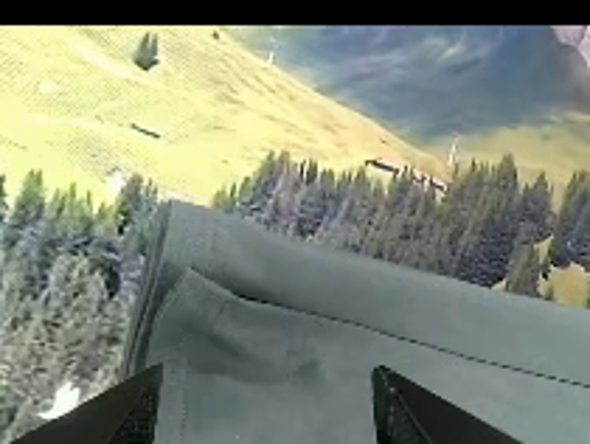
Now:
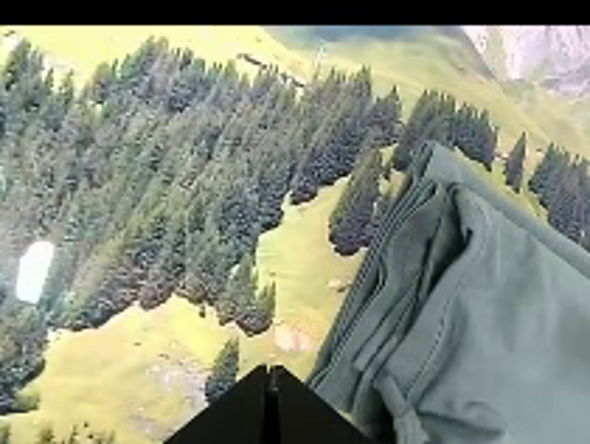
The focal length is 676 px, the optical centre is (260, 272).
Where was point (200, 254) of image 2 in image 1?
out of view
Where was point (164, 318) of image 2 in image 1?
out of view
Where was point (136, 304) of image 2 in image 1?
out of view
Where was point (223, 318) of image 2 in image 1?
out of view
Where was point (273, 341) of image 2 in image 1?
out of view
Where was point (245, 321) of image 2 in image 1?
out of view
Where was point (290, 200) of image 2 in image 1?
out of view
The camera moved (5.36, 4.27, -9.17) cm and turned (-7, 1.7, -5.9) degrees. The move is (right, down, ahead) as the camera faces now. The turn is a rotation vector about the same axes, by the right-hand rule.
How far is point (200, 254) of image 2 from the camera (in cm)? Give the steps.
Same point in image 1: out of view, so can't triangulate
Estimated depth ≈ 20.1 cm
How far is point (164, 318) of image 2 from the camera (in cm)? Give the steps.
Same point in image 1: out of view, so can't triangulate
Estimated depth ≈ 19.5 cm
